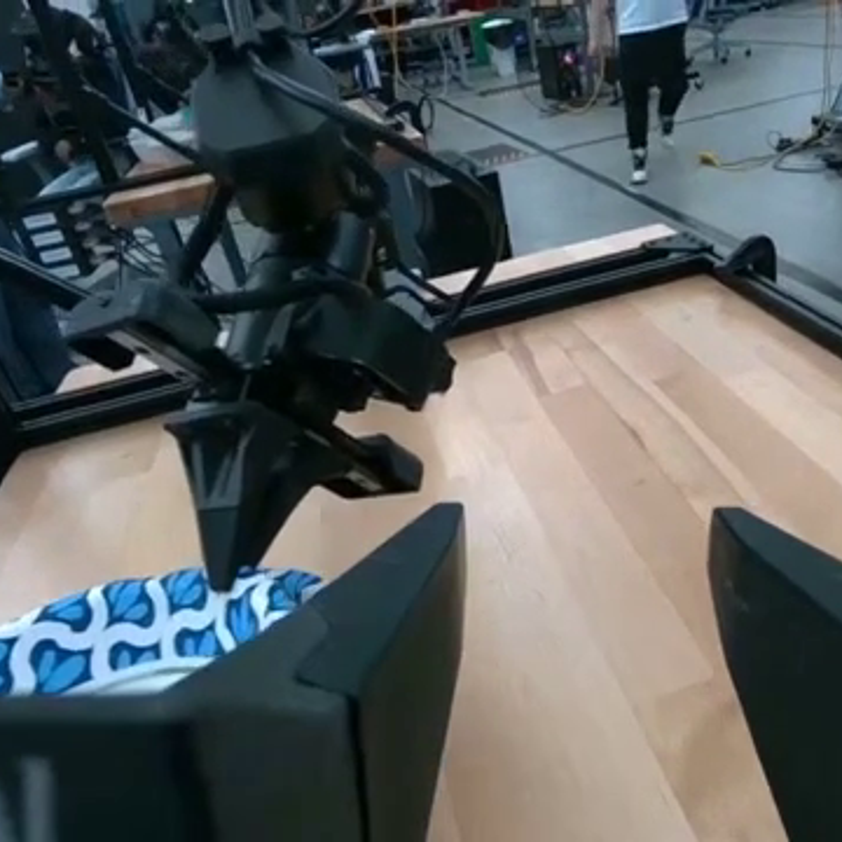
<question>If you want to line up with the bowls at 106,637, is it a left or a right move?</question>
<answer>left</answer>
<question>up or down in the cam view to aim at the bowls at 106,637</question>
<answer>down</answer>
